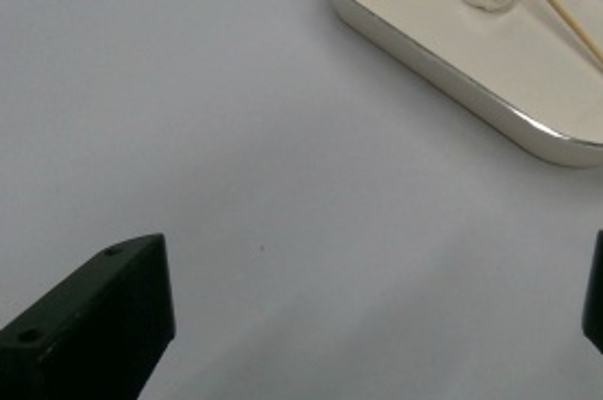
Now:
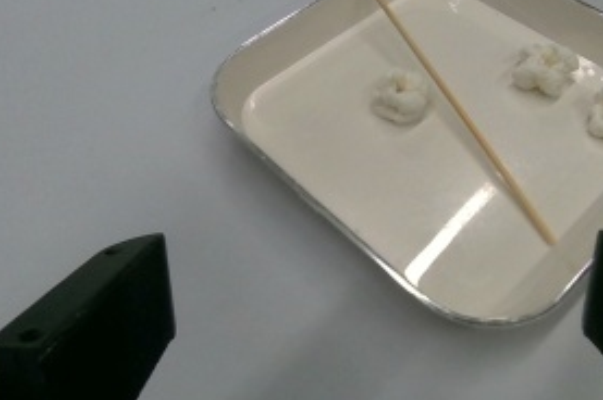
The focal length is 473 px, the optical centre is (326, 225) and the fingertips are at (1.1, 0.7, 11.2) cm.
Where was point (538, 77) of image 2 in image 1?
out of view
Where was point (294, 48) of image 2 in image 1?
out of view
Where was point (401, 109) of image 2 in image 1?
out of view
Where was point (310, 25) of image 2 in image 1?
out of view
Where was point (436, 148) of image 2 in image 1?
[525, 32]
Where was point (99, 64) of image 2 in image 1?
out of view
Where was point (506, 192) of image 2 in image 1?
[596, 68]
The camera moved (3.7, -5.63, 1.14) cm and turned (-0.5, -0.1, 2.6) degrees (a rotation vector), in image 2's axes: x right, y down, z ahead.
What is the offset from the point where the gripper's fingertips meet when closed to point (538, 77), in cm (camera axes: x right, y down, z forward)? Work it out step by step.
In image 1: out of view, so can't triangulate
Estimated depth ≈ 18.7 cm
Right of the camera = (x - centre x) × depth / focal length = (538 - 326) × 18.7 / 473 = 8.4 cm
Down from the camera = (y - centre y) × depth / focal length = (77 - 225) × 18.7 / 473 = -5.9 cm
Offset = (right, down, depth) - fingertips = (8.4, -5.9, 18.7) - (1.1, 0.7, 11.2) = (7.3, -6.6, 7.5) cm
Is that point where the fingertips would close? no
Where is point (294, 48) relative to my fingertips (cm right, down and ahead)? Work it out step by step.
In image 1: out of view, so can't triangulate
Estimated depth ≈ 20.4 cm
Right of the camera = (x - centre x) × depth / focal length = (294 - 326) × 20.4 / 473 = -1.4 cm
Down from the camera = (y - centre y) × depth / focal length = (48 - 225) × 20.4 / 473 = -7.6 cm
Offset = (right, down, depth) - fingertips = (-1.4, -7.6, 20.4) - (1.1, 0.7, 11.2) = (-2.5, -8.3, 9.2) cm
Is that point where the fingertips would close? no
